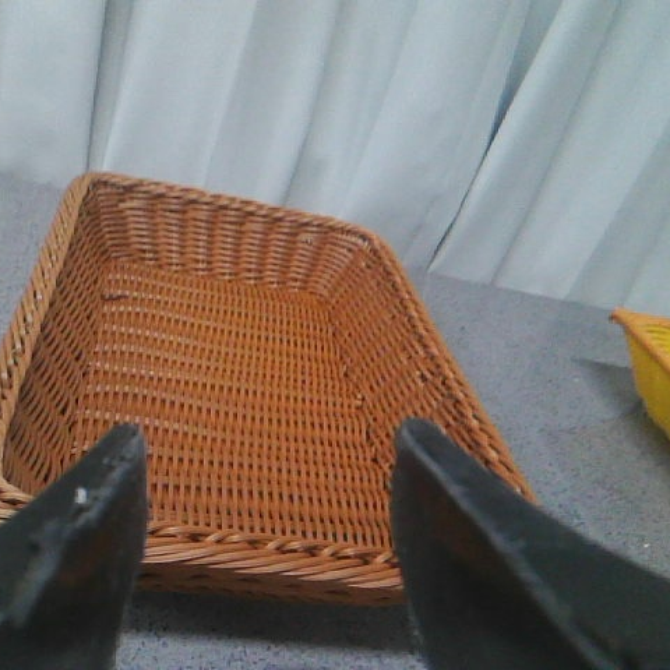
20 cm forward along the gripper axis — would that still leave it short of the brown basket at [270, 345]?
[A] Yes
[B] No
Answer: A
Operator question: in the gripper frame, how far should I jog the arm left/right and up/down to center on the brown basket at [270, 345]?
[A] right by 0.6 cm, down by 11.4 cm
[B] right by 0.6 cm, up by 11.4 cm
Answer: A
